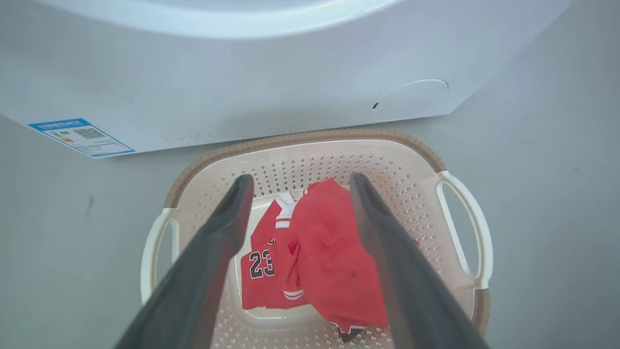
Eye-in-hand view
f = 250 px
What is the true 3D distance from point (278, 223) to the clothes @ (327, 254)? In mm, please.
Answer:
77 millimeters
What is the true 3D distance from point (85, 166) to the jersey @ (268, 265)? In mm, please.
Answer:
362 millimeters
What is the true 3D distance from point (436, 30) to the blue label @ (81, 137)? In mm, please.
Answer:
447 millimeters
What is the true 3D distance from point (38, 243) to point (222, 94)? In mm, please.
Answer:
398 millimeters
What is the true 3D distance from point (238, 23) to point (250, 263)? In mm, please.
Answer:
278 millimeters
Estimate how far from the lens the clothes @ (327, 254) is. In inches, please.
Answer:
11.3 inches
